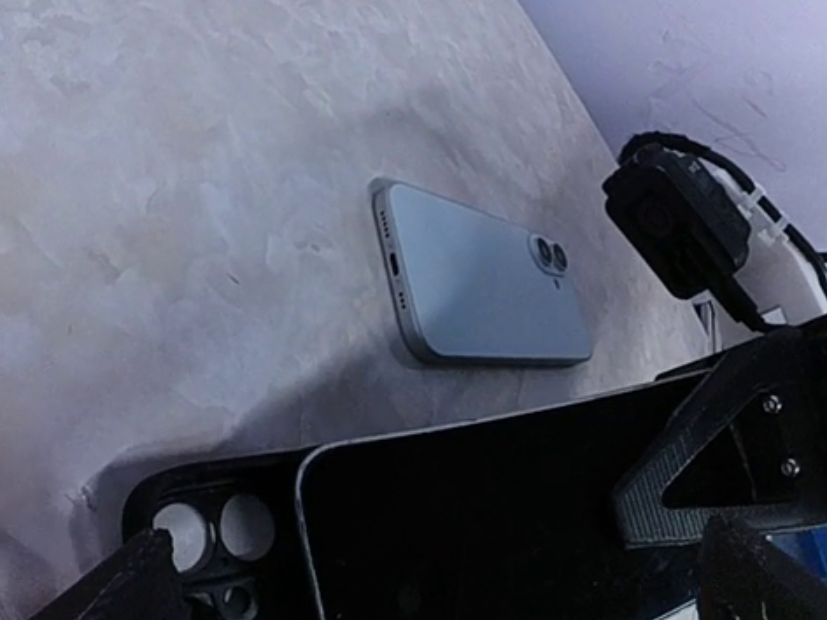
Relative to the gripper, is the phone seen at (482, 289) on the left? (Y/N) N
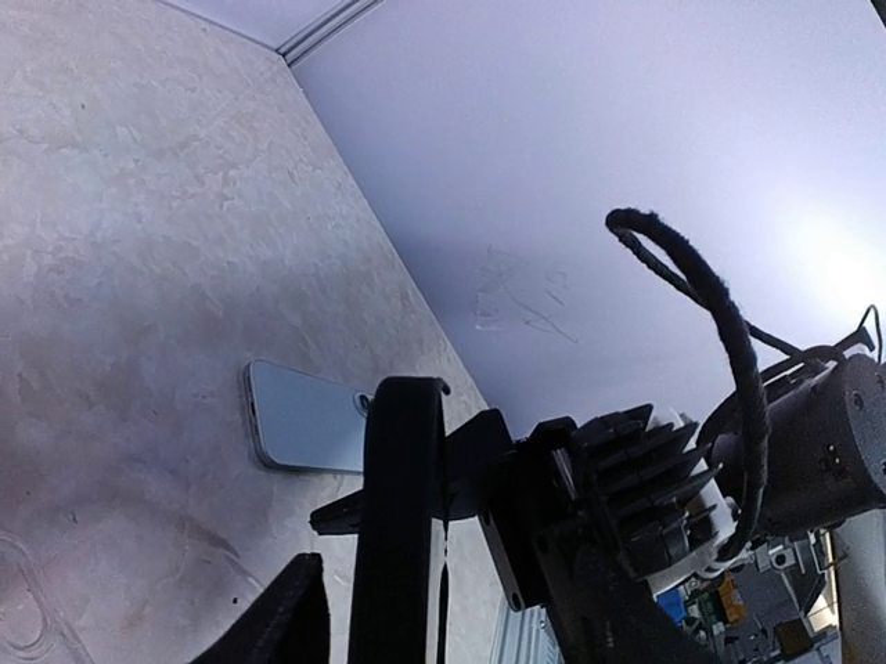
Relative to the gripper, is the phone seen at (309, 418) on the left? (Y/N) Y
